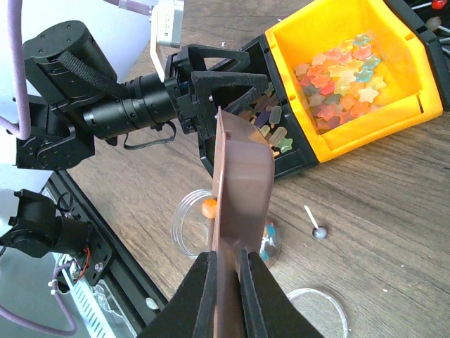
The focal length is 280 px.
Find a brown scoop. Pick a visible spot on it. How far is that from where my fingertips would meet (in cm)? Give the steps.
Where the fingertips would meet: at (228, 268), depth: about 9.5 cm
Brown scoop: at (242, 179), depth: about 10.7 cm
Forward = object depth - fingertip depth = 10.7 - 9.5 = 1.2 cm
Right of the fingertips: about 0.6 cm
Down from the fingertips: about -3.0 cm
Straight-line distance = sqrt(forward^2 + right^2 + down^2) = sqrt(1.2^2 + 0.6^2 + (-3.0)^2) = 3.3 cm
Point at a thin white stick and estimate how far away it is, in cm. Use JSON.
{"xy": [306, 208], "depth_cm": 31.7}
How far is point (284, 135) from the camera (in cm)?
36.8
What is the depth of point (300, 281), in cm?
29.1
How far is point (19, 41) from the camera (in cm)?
17.7
